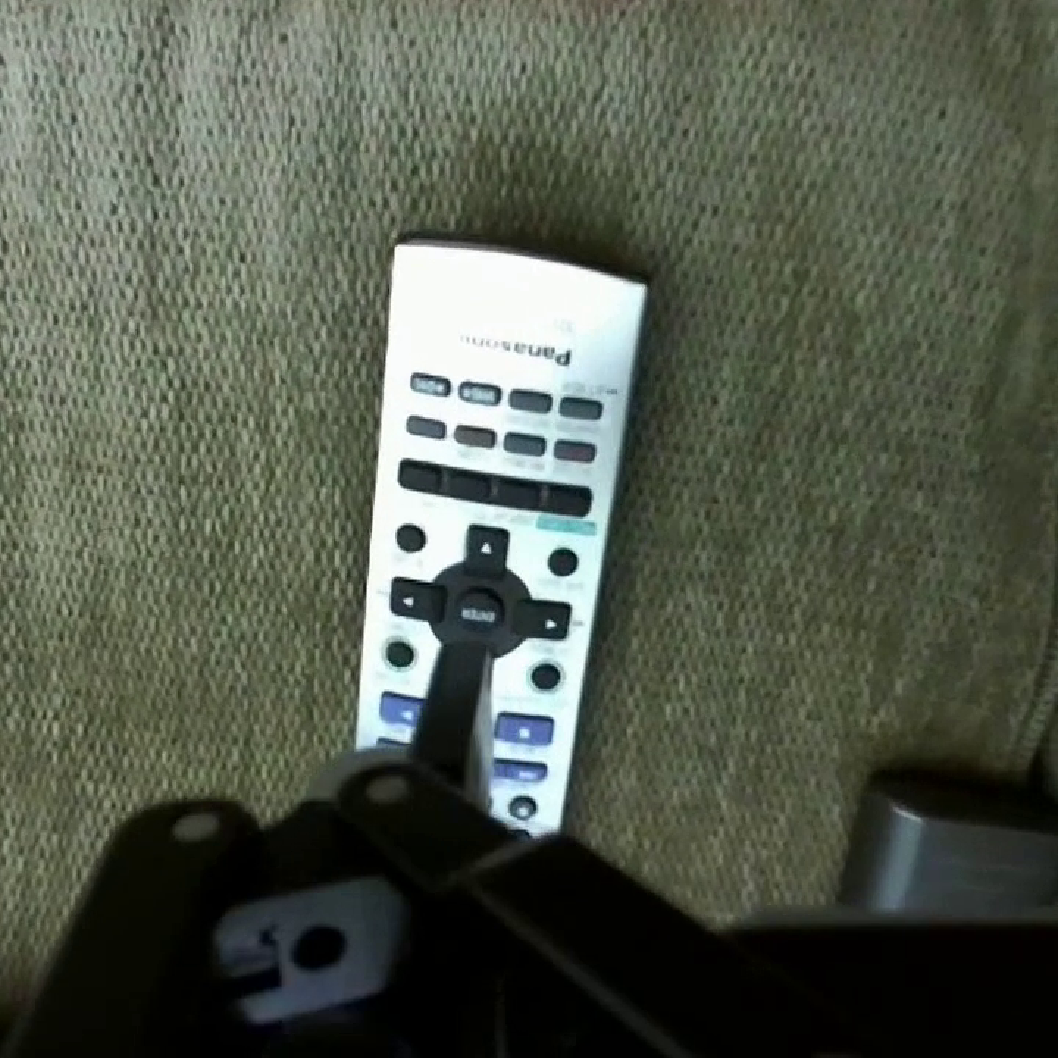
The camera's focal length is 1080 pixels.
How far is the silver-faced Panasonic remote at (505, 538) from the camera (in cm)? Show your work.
Real size ≈ 5.0 cm
Endpoints: (373, 520), (604, 553)
Size in pixels = √((604 - 373)² + (553 - 520)²) = 233 px
Distance = focal length · real size / size in pixels = 1080 · 5.0 / 233 = 23.2 cm
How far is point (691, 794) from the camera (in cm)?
26.8
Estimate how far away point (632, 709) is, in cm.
26.1
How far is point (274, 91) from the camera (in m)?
0.233
